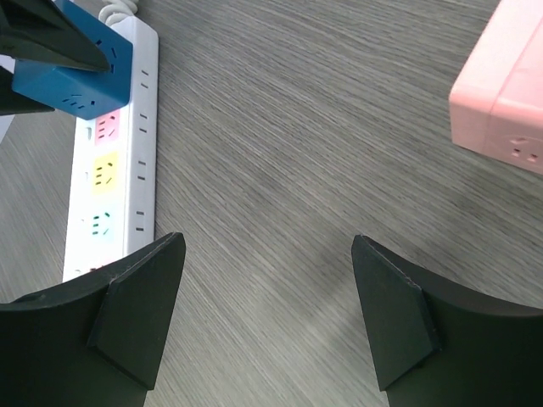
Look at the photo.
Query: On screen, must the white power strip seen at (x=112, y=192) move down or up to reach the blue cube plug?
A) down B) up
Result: B
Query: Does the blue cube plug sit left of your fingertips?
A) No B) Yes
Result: B
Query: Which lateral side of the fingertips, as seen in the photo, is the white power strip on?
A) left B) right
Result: A
